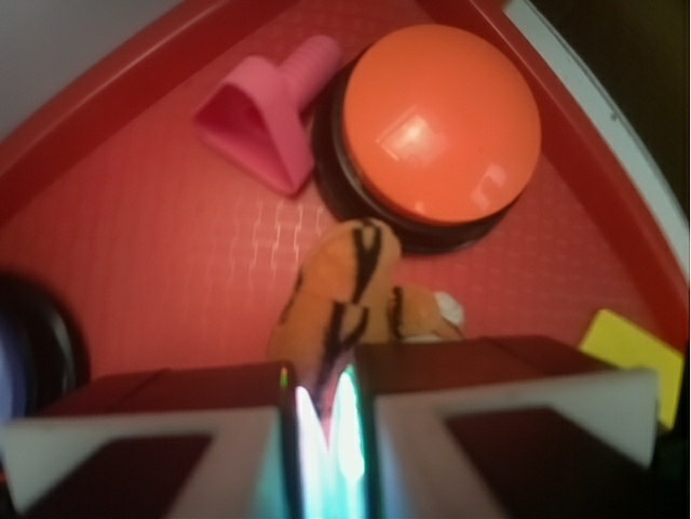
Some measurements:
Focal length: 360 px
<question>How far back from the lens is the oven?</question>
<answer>not visible</answer>
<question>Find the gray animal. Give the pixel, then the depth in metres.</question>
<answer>not visible</answer>
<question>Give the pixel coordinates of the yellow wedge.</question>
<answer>(633, 353)</answer>
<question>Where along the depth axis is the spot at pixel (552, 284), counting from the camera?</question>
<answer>0.157 metres</answer>
